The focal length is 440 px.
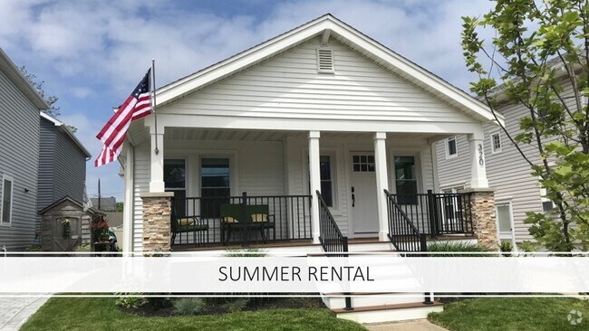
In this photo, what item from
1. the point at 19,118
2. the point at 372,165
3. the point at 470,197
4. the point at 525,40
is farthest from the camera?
the point at 19,118

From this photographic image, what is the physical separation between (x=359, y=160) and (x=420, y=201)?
5.89ft

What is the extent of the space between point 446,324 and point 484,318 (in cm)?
56

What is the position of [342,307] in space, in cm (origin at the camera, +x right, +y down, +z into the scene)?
(72, 213, 666)

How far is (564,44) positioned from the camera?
2830 mm

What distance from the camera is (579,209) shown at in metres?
2.88

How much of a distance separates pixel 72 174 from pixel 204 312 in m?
19.7

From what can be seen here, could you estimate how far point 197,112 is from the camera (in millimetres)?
8469

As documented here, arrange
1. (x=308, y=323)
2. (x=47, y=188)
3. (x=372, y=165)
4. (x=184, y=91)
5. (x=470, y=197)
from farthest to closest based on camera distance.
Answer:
1. (x=47, y=188)
2. (x=372, y=165)
3. (x=470, y=197)
4. (x=184, y=91)
5. (x=308, y=323)

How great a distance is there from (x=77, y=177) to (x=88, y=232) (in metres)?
8.53

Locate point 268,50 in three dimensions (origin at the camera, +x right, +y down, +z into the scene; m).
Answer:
(-0.51, -2.28, 8.73)

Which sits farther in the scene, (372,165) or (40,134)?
(40,134)

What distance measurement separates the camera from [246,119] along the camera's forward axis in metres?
8.71

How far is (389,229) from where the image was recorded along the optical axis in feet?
29.6

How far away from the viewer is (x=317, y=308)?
6.76 m

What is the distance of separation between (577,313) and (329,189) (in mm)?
7928

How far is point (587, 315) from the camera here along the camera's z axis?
21.1 feet

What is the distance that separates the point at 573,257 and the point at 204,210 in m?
8.25

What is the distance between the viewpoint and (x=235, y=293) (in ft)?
23.8

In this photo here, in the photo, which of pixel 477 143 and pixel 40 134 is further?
pixel 40 134

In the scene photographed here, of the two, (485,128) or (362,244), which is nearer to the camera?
(362,244)

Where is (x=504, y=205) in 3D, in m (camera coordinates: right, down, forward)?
(7.58, 1.46, 16.00)

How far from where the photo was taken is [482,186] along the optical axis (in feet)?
31.4
